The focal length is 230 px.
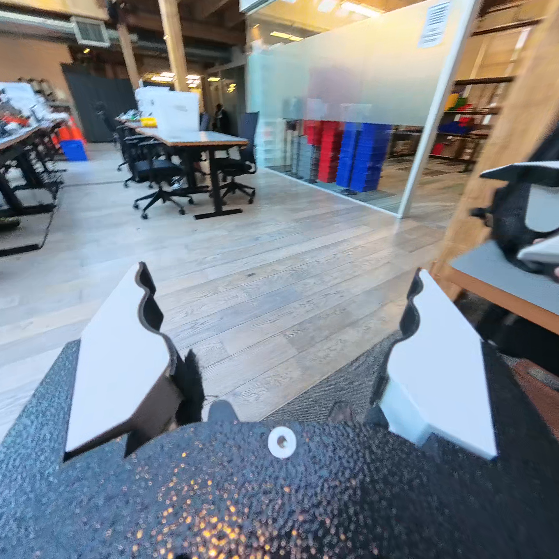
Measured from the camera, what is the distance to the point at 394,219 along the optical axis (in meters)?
2.815

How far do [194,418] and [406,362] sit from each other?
0.922m

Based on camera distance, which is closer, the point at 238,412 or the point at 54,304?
the point at 238,412

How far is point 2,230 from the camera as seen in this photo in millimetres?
2244

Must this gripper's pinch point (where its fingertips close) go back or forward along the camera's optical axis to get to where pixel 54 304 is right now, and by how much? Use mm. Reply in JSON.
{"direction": "forward", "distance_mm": 1275}

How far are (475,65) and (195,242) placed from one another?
634.0 cm

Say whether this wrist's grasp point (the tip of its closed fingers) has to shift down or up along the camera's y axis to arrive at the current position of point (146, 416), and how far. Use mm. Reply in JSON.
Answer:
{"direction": "down", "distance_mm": 50}

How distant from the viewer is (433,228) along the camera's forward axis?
2.627m

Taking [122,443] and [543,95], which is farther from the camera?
[543,95]

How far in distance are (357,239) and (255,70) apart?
4155 mm

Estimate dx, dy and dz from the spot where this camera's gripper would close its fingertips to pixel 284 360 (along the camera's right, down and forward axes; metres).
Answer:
(0.023, 0.409, 0.996)

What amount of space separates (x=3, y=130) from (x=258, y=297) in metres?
2.715

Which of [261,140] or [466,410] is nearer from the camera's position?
[466,410]

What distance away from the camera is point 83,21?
4776 millimetres

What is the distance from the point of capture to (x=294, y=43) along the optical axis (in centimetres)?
343.5

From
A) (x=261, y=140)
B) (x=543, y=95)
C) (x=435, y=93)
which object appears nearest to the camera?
(x=543, y=95)

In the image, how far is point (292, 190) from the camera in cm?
369.2

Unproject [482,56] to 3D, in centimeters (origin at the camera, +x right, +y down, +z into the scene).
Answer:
(379.5, -416.0, 438.3)

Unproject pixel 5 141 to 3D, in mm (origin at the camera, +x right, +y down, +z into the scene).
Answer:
(-2082, -1054, 1785)

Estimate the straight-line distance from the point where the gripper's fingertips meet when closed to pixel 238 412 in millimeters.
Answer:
976

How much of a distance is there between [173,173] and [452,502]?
2998 mm

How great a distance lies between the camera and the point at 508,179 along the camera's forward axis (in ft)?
0.702

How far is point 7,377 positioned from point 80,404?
1556mm

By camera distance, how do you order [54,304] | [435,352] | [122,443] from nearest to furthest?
1. [122,443]
2. [435,352]
3. [54,304]

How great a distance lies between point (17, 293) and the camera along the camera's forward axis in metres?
1.494

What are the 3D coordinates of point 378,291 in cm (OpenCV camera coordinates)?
(68.1, 8.6, 162.1)

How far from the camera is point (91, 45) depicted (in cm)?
495.9
